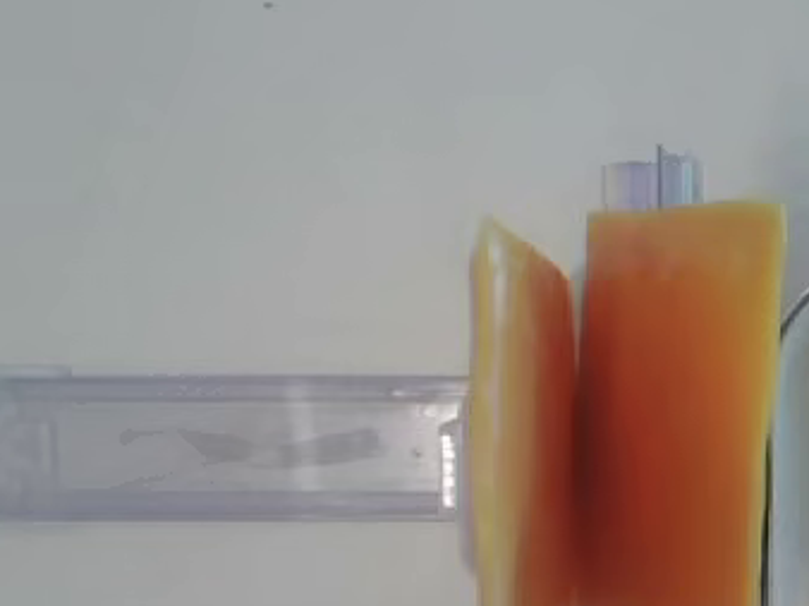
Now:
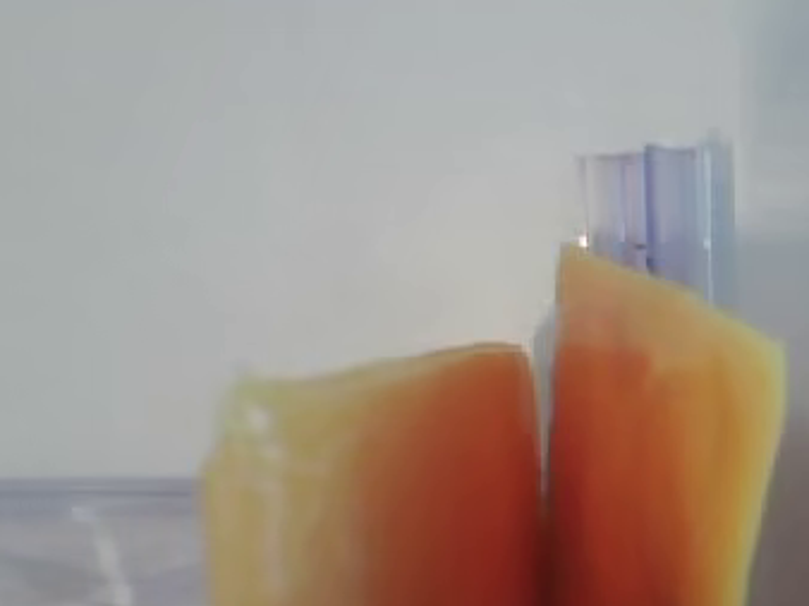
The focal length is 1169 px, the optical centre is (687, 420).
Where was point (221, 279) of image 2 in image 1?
[359, 237]
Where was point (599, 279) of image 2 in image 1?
[623, 222]
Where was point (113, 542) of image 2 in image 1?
[267, 419]
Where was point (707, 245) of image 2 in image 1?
hidden
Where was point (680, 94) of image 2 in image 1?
[671, 125]
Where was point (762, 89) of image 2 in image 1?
[723, 124]
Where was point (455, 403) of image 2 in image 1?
[551, 280]
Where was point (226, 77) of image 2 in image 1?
[373, 105]
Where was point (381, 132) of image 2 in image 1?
[475, 143]
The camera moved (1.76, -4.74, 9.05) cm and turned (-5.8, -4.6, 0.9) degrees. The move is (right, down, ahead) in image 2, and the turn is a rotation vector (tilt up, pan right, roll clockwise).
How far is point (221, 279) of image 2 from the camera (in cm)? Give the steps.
Same point in image 1: (359, 237)
Lens distortion: small
Corrected for the turn = (359, 237) rotated by (5.8, 4.6, -0.9) degrees = (449, 123)
Parallax in x = 449 - 221 = 228 px
Pixels from centre = 449 - 687 = -238 px
Depth = (focal length * move right - pixels from centre * move ahead) / parallax = (1169 * 1.76 - (-238) * 9.05) / 228 = (2057.44 - (-2153.9)) / 228 = 4211.34 / 228 = 18.5 cm
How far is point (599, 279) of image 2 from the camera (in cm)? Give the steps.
Same point in image 1: (623, 222)
Lens distortion: small
Corrected for the turn = (623, 222) rotated by (5.8, 4.6, -0.9) degrees = (713, 98)
Parallax in y = 98 - 279 = -181 px
Pixels from centre = 98 - 420 = -322 px
Depth = (focal length * move down - pixels from centre * move ahead) / parallax = (1169 * (-4.74) - (-322) * 9.05) / (-181) = (-5541.06 - (-2914.1)) / (-181) = -2626.96 / (-181) = 14.5 cm
